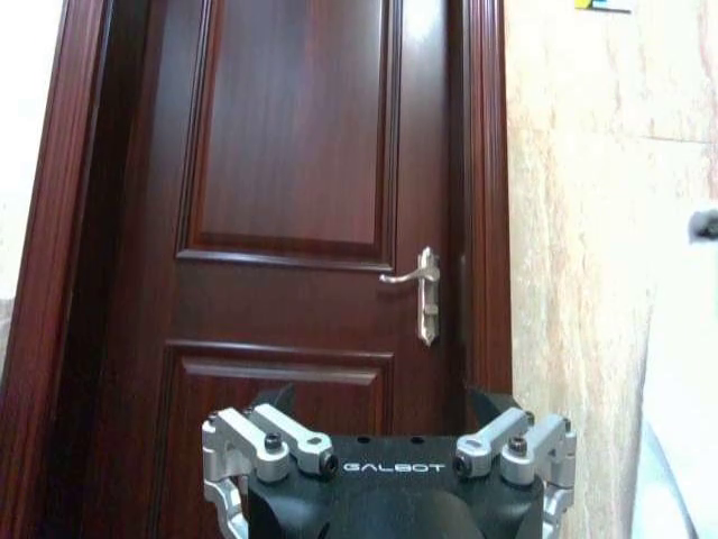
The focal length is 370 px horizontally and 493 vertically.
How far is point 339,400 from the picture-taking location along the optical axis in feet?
2.334

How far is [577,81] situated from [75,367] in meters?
1.001

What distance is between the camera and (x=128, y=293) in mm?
710

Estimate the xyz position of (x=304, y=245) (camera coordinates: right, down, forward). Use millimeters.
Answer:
(-122, -45, 746)

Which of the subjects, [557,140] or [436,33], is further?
[436,33]

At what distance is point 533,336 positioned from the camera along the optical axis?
0.649 metres

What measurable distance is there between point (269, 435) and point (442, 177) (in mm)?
697

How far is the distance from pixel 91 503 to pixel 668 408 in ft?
3.387

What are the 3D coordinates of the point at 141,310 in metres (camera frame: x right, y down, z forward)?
(-0.431, 0.052, 0.708)

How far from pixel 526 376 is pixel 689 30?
2.071ft

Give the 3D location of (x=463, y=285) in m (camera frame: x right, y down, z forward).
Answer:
(0.185, 0.015, 0.686)

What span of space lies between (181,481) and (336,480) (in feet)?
2.215

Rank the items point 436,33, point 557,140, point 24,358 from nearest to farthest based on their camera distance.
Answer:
1. point 24,358
2. point 557,140
3. point 436,33

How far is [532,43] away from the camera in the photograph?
72.5cm

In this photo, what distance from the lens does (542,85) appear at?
0.714 m

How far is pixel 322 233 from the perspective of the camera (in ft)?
2.466

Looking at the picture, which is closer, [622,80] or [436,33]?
[622,80]

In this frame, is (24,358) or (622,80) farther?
(622,80)

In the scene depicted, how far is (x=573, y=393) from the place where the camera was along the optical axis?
63.9 cm

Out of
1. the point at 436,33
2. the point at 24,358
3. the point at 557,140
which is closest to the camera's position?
the point at 24,358

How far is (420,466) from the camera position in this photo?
5.20 inches

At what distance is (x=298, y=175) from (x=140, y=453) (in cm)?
49.6

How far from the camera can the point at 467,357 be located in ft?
2.137
